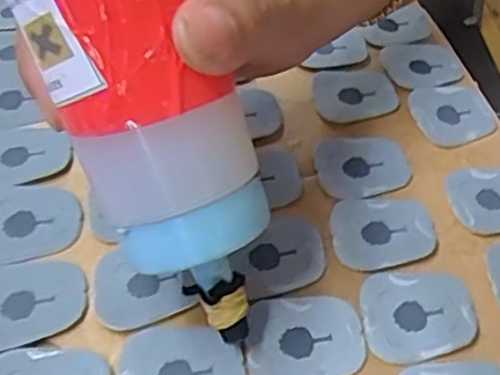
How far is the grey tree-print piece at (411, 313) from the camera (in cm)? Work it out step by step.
Edge pixels: (363, 318), (477, 318)
True size ≈ 4.0 cm
Size in the image = 477 − 363 = 114 px
Focal length ≈ 690 px
Distance = focal length × true size ÷ size in the image = 690 × 4.0 ÷ 114 = 24.2 cm
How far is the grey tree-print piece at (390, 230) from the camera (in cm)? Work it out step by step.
Edge pixels: (331, 235), (436, 235)
True size ≈ 4.0 cm
Size in the image = 436 − 331 = 105 px
Distance = focal length × true size ÷ size in the image = 690 × 4.0 ÷ 105 = 26.3 cm
